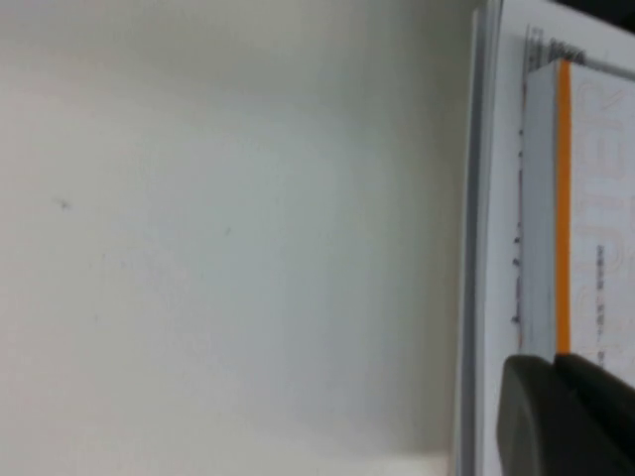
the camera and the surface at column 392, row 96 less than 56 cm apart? yes
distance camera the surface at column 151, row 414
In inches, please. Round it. 9 in
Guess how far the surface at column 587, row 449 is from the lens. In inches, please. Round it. 3 in
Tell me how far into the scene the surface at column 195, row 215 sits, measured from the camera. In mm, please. 245 mm
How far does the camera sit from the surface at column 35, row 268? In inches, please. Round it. 9 in
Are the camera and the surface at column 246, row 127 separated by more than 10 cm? yes
